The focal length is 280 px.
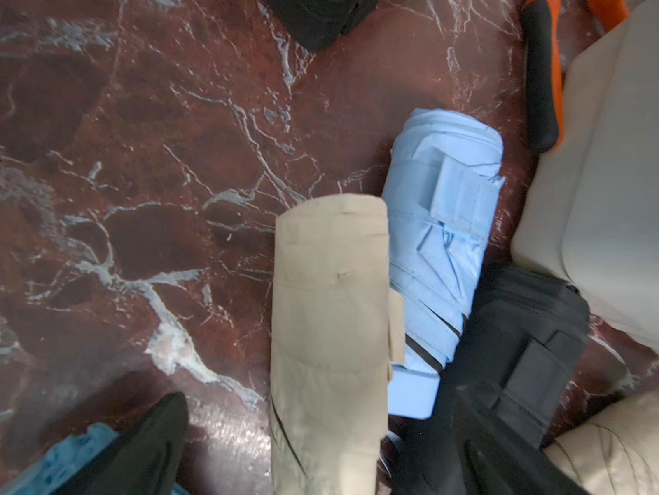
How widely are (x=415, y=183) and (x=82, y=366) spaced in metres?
0.187

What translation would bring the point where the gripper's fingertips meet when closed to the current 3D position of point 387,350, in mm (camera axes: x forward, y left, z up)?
(19, -28, 11)

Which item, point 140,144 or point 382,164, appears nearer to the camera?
point 140,144

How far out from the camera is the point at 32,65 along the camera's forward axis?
12.7cm

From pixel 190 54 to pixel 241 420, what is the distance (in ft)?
0.626

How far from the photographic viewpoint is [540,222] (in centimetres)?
18.0

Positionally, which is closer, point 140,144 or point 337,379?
point 337,379

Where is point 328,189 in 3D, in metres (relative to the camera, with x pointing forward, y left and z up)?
(0.169, 0.001, 0.033)

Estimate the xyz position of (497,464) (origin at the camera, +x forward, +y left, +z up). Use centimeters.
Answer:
(7.4, -4.3, -5.2)

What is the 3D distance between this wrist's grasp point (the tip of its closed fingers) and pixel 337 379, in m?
0.013

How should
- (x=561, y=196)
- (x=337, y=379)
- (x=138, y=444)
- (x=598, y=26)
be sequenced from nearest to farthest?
(x=138, y=444)
(x=337, y=379)
(x=561, y=196)
(x=598, y=26)

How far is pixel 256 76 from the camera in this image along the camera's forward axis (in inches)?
6.23

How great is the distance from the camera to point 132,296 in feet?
0.449

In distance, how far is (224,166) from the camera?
0.152 m

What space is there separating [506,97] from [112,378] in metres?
0.302

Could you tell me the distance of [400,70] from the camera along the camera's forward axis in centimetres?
18.6

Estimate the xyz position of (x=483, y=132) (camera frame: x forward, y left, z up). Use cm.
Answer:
(15.3, -8.2, 5.8)

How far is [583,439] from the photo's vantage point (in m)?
0.193

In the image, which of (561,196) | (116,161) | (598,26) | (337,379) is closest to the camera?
(337,379)

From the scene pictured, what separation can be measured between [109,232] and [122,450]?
0.350ft

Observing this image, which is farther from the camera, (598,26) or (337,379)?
(598,26)

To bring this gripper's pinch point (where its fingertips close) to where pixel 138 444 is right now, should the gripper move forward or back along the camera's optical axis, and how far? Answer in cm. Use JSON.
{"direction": "back", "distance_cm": 2.6}

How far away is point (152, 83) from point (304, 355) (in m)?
0.151

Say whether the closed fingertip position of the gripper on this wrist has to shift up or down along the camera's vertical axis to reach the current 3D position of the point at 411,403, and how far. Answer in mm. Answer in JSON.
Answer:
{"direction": "down", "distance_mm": 24}

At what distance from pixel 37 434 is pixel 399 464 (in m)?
0.185

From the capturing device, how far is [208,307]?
0.147 m

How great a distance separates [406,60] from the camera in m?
0.188
